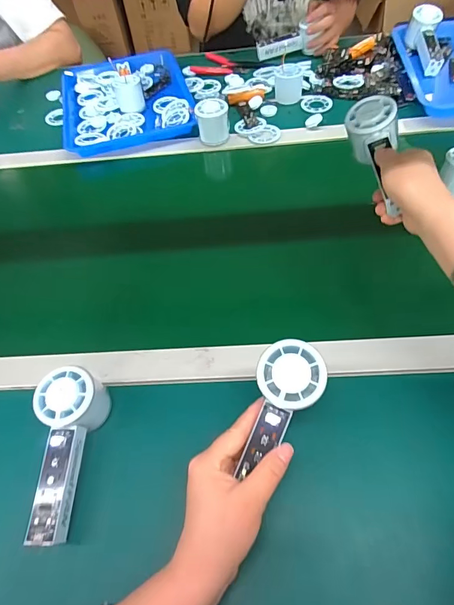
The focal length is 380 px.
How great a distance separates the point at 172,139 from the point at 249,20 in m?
0.475

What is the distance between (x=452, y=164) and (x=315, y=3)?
52.6 centimetres

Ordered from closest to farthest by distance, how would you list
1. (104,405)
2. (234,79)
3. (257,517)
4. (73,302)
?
(257,517) < (104,405) < (234,79) < (73,302)

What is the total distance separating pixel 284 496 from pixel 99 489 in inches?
7.06

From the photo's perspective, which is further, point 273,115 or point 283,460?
point 273,115

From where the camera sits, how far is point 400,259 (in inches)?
21.67

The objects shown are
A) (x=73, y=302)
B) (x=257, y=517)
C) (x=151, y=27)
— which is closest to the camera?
(x=257, y=517)

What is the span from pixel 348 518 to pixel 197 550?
15.2 cm

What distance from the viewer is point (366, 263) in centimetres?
58.5

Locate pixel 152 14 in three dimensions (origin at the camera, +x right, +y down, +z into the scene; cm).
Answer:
(-45.9, -177.5, 234.8)

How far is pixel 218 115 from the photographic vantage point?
2.128ft

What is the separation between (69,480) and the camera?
1.165ft

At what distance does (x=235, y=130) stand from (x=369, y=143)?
12.28 inches

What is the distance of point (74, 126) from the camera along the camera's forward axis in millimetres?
741

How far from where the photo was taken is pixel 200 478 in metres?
0.306

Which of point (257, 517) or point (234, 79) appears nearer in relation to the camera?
point (257, 517)

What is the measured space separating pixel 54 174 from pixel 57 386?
108.8 cm

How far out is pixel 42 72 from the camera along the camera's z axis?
901 mm

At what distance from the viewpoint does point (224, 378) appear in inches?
16.90

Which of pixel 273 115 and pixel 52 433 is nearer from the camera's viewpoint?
pixel 52 433

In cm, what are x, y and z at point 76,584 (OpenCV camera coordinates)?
(-13.0, 24.4, 32.9)

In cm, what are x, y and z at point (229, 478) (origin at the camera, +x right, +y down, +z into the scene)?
(0.2, 14.1, 30.6)

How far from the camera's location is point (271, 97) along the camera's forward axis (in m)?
0.751
